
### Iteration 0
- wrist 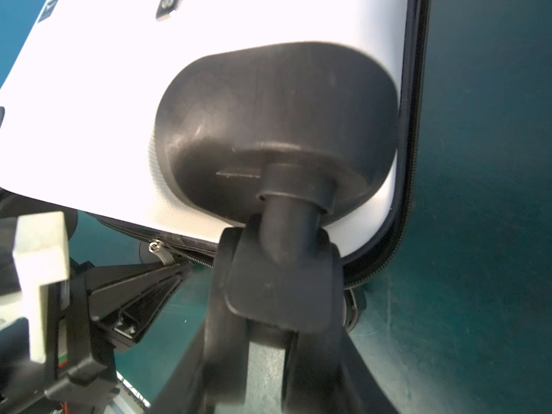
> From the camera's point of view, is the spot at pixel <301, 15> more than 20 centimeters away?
Nope

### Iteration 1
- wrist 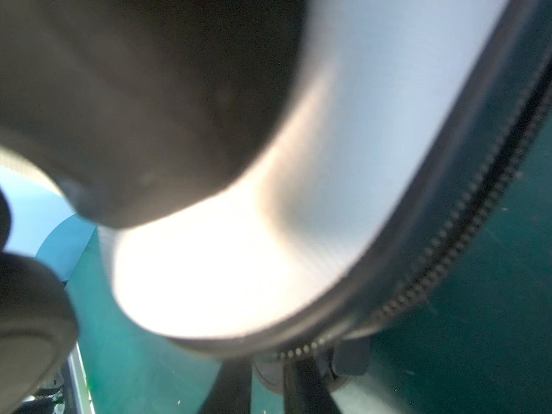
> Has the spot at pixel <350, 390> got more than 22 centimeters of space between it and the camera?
Nope

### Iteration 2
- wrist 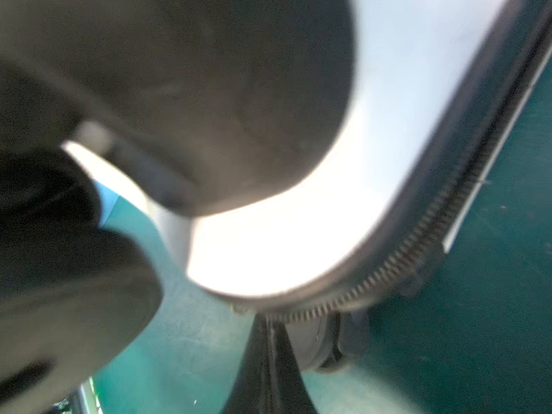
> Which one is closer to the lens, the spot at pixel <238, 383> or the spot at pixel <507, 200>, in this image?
Between the spot at pixel <238, 383> and the spot at pixel <507, 200>, the one closer to the camera is the spot at pixel <238, 383>.
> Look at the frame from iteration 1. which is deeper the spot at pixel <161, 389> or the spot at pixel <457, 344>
For the spot at pixel <161, 389> versus the spot at pixel <457, 344>, the deeper object is the spot at pixel <161, 389>.
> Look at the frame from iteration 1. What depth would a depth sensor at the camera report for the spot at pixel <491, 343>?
From the lens, the spot at pixel <491, 343> is about 12.1 centimeters away.
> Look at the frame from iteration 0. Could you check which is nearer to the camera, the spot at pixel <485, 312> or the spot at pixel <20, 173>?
Between the spot at pixel <20, 173> and the spot at pixel <485, 312>, the nearer to the camera turns out to be the spot at pixel <20, 173>.
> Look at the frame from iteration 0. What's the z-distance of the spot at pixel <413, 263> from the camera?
In camera coordinates, the spot at pixel <413, 263> has a depth of 22.5 centimeters.
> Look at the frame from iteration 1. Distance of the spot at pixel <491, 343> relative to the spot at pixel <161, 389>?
The real-world distance between the spot at pixel <161, 389> and the spot at pixel <491, 343> is approximately 26.2 centimeters.
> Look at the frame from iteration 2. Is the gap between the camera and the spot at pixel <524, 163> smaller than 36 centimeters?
Yep
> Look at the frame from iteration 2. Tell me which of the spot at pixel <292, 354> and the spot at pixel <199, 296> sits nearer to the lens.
In the comparison between the spot at pixel <292, 354> and the spot at pixel <199, 296>, the closer to the camera is the spot at pixel <292, 354>.
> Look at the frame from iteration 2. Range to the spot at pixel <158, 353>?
Relative to the camera, the spot at pixel <158, 353> sits at a depth of 26.3 centimeters.
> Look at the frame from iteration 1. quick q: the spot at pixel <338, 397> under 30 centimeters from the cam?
Yep
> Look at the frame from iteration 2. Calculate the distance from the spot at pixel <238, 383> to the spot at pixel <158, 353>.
The actual distance between the spot at pixel <238, 383> and the spot at pixel <158, 353> is close to 26.1 centimeters.
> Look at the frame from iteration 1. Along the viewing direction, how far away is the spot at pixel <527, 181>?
Relative to the camera, the spot at pixel <527, 181> sits at a depth of 13.3 centimeters.
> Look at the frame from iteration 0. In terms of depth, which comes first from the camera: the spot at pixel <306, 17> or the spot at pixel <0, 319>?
Out of the spot at pixel <306, 17> and the spot at pixel <0, 319>, closest to the camera is the spot at pixel <306, 17>.
